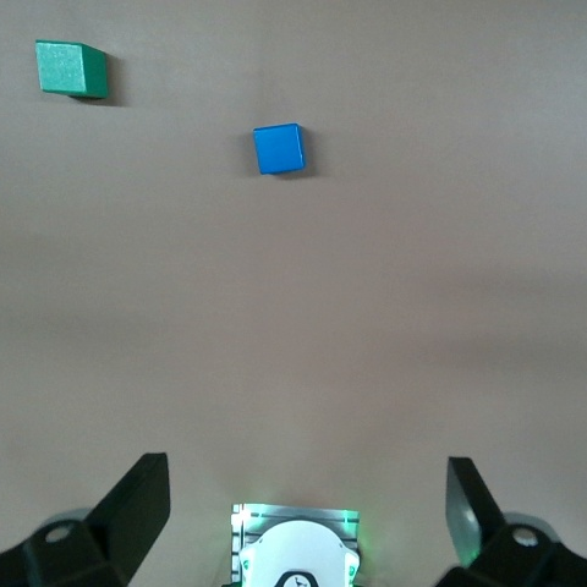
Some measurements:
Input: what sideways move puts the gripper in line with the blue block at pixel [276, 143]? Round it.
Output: 6 cm left
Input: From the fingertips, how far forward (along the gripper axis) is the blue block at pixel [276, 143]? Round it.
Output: 38 cm
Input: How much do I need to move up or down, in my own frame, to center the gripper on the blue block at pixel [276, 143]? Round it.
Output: 18 cm up
